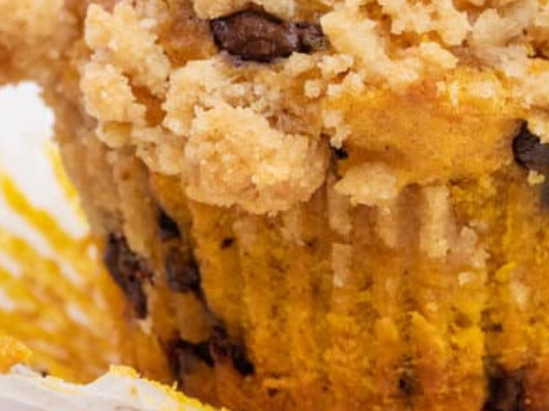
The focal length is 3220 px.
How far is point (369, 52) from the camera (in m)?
0.33
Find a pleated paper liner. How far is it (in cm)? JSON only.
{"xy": [73, 340], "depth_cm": 36.7}
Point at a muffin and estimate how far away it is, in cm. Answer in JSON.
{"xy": [400, 104], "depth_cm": 32.5}
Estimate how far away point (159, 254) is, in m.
0.35
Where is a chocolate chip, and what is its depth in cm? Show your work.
Pixel: (264, 35)
Edges: (209, 31), (323, 41)
Apparent size = √((323 - 209)² + (41 - 31)²) = 114 px
Real size ≈ 1.2 cm
Depth = focal length · real size / apparent size = 3220 · 1.2 / 114 = 33.9 cm
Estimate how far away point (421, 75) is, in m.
0.33
